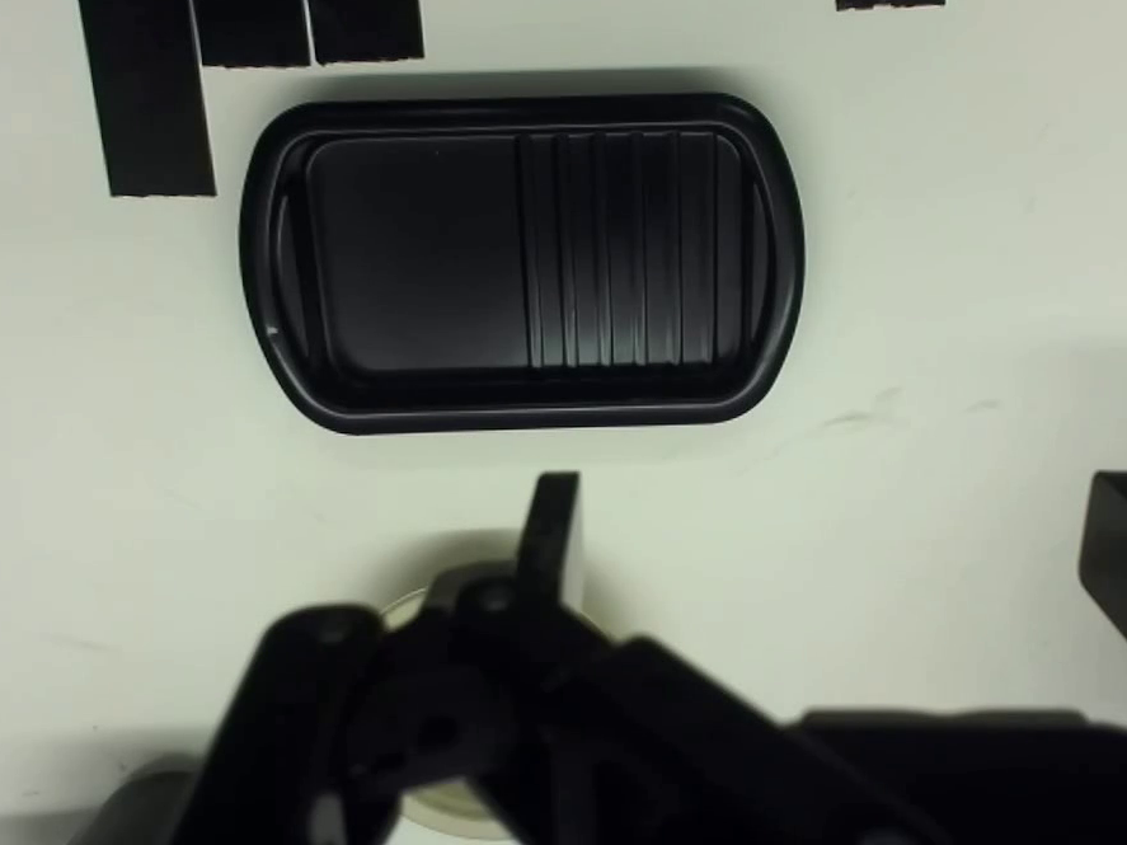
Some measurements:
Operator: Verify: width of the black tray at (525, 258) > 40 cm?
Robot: No
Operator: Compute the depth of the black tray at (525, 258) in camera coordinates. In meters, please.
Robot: 0.442 m
